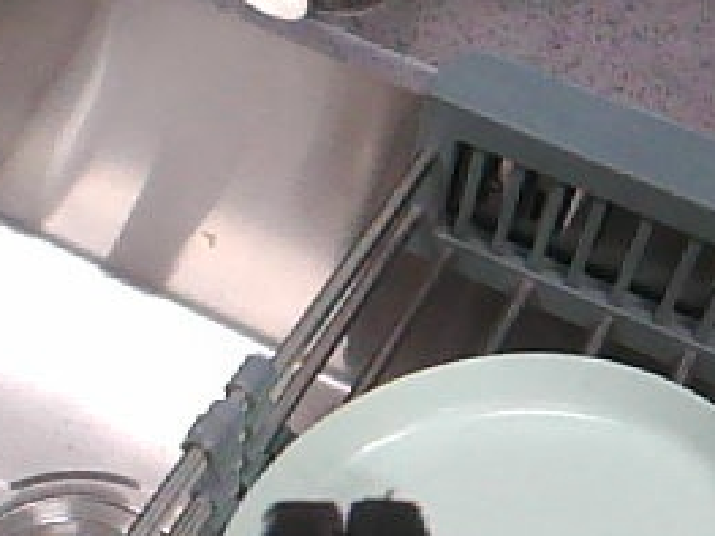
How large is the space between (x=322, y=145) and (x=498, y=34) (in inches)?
3.45

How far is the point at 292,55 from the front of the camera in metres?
0.549

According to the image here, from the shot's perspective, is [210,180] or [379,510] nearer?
[379,510]

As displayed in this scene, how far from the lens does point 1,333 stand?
26.29 inches

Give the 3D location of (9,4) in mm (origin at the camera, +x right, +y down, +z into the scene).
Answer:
(-156, -118, 605)

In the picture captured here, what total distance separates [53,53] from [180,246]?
10.9 cm

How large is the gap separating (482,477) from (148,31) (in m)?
0.248

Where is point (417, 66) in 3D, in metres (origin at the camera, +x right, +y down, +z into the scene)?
(0.023, -0.078, 0.524)

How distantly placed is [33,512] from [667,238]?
304 millimetres

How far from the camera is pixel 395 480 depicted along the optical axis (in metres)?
0.462

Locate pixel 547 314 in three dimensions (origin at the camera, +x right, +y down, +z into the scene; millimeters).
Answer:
(78, 19, 550)

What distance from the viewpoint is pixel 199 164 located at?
2.007ft

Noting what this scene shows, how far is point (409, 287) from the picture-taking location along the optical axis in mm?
556

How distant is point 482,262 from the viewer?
551 mm

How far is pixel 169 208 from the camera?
2.099 feet

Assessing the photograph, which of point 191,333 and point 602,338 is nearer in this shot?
point 602,338

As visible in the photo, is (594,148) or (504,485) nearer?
(504,485)

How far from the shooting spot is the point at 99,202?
66.2 centimetres

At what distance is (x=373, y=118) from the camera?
54.7cm

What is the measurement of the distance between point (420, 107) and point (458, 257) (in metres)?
0.065

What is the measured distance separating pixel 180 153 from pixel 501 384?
21.5 centimetres

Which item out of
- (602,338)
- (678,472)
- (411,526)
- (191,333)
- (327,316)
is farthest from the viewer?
(191,333)

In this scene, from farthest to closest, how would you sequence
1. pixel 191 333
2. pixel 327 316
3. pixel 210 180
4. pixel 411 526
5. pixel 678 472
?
pixel 191 333 > pixel 210 180 > pixel 327 316 > pixel 678 472 > pixel 411 526
